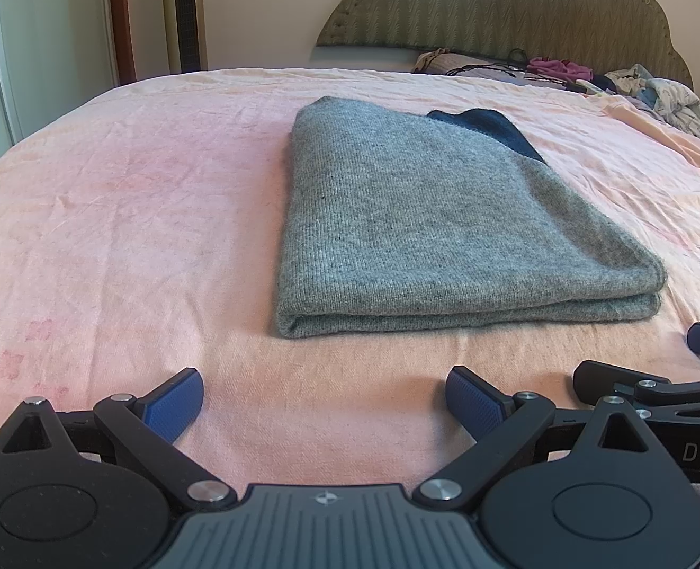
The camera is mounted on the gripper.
(1) From this vantage point, how far off is pixel 364,365?
Solution: Somewhere near 15.6 cm.
(2) Tell me the distance between the camera and pixel 292,335.
Solution: About 16.3 cm.
(3) Now find how far pixel 575,363 is from pixel 364,365.
Solution: Around 9.9 cm, point to point.
(4) the depth at pixel 639,202?
Solution: Maybe 30.3 cm.
(5) how far away is pixel 252,163 from pixel 360,95
Solution: About 26.9 cm.
(6) Camera-to-pixel 360,95 range?
Solution: About 49.8 cm from the camera.
(7) How far back from the lens is pixel 426,459?
Solution: Depth: 12.6 cm.
(8) How far is pixel 575,363 from me, looking through this camera?
Solution: About 16.0 cm from the camera.
